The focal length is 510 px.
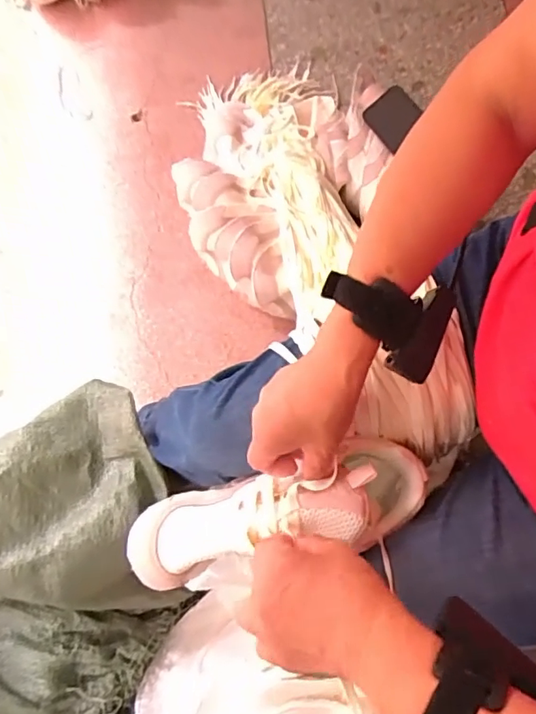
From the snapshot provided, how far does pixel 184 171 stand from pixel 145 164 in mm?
238

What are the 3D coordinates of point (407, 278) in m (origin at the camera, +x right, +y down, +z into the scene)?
(0.093, -0.052, 0.326)

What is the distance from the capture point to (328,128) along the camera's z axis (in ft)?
2.788

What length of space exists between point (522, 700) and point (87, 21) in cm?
140.0

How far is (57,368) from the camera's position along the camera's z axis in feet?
3.115

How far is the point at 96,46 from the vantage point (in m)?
1.151

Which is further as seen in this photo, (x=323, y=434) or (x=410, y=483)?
(x=410, y=483)

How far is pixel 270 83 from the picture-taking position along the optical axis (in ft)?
3.469

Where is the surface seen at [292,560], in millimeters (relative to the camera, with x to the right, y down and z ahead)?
(17, 125, 324)

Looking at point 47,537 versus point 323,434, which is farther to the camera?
point 47,537

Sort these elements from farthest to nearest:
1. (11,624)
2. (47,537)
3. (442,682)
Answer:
(11,624), (47,537), (442,682)

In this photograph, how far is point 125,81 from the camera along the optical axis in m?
1.123

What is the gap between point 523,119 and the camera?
0.275 m

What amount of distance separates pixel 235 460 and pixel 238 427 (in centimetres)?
3.3

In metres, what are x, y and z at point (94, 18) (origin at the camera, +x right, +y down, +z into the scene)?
(-0.375, -0.752, 1.171)

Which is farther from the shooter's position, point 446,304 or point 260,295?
point 260,295

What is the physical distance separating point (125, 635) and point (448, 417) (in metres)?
0.488

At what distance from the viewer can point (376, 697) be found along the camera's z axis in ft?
0.913

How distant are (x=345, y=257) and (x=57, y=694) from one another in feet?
2.091

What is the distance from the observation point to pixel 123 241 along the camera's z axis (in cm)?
101.6

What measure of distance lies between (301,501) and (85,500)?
11.77 inches

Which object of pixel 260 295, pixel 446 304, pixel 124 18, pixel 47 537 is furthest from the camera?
pixel 124 18

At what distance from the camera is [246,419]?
0.459 m
